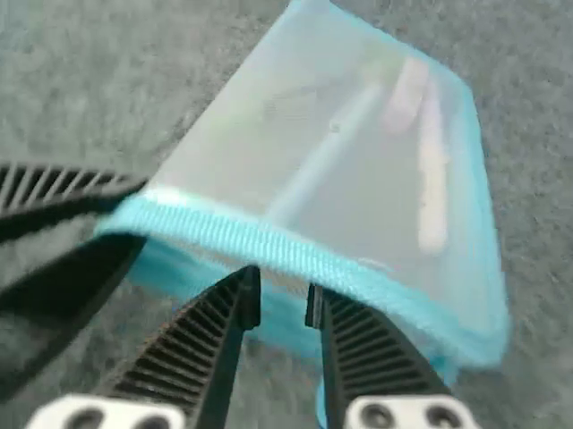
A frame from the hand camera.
### What's the distance from my viewpoint to the stationery at (421, 161)? Report lengths in meters. Roughly is fine. Return JSON.
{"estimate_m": 0.23}

### Determine whether point (370, 33) is positioned at a distance of less than 0.4 m from the camera. Return JSON.
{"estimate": true}

### How far is point (94, 101) from where the picture was taken? Report lengths in meters. Roughly is fine. Return JSON.
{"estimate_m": 0.23}

### Please report the distance between the lens and point (371, 113). Report lengths in meters. Roughly is fine. Return JSON.
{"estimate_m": 0.25}

### How big is the depth gap between point (333, 42) and point (349, 316)? Report lengths in meters. Roughly is fine. Return JSON.
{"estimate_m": 0.15}

